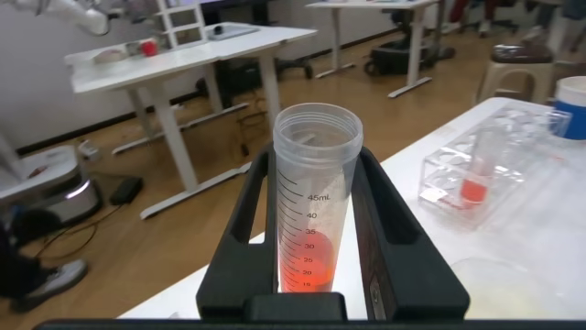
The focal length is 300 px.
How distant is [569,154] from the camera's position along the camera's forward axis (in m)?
0.47

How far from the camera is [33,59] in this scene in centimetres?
230.5

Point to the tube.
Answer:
(311, 197)

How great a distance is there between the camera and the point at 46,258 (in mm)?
1399

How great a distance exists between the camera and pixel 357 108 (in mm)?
2418

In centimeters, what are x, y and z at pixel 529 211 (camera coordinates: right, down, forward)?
(31.1, 6.1, 37.7)

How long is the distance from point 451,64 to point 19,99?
3.97 meters

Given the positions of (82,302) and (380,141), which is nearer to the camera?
(82,302)

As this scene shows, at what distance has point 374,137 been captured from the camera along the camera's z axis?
2.01 meters

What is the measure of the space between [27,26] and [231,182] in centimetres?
204.2

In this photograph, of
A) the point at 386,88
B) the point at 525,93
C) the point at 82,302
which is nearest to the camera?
the point at 82,302

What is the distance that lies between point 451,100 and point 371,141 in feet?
3.04

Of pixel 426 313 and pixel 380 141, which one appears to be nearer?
pixel 426 313

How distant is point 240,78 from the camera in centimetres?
301.4

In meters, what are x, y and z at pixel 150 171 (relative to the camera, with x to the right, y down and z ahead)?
(-0.912, 0.052, 1.958)

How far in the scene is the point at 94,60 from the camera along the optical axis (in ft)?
5.20

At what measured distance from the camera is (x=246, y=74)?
3.00 meters

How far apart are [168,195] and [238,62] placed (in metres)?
1.85
